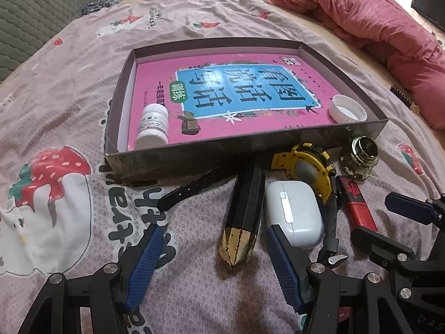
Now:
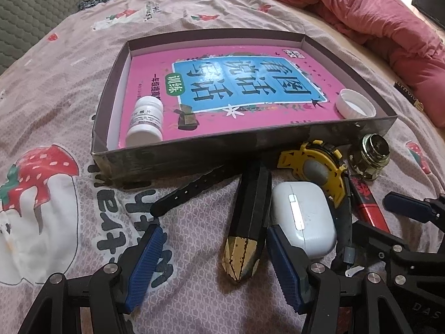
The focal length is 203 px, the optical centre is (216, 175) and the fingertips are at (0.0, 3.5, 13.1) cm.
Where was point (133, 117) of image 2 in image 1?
[141, 122]
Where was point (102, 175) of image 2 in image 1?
[114, 174]
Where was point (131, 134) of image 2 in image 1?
[140, 138]
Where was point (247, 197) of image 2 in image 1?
[242, 194]
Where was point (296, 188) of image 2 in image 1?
[287, 187]
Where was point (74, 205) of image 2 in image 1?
[87, 201]
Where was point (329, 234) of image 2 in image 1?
[317, 227]
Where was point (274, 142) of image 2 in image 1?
[268, 145]
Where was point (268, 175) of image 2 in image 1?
[261, 175]
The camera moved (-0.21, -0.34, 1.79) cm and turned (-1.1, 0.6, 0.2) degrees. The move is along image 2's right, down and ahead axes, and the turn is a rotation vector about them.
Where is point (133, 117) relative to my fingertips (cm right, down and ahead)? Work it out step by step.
Match in image 1: (141, 122)
Lens distortion: too large to triangulate
Depth by eye ≈ 13.5 cm
Right of the camera ≈ -6.1 cm
Down from the camera ≈ -4.3 cm
Offset = (right, down, depth) - fingertips = (-6.1, -4.3, 13.5) - (0.0, 3.5, 13.1) = (-6.1, -7.8, 0.4) cm
Between the fingers? no
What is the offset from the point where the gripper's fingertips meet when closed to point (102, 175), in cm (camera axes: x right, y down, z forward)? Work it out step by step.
Match in image 1: (114, 174)
Lens distortion: too large to triangulate
Depth by eye ≈ 13.5 cm
Right of the camera ≈ -8.5 cm
Down from the camera ≈ 0.0 cm
Offset = (right, down, depth) - fingertips = (-8.5, 0.0, 13.5) - (0.0, 3.5, 13.1) = (-8.5, -3.5, 0.4) cm
Between the fingers? no
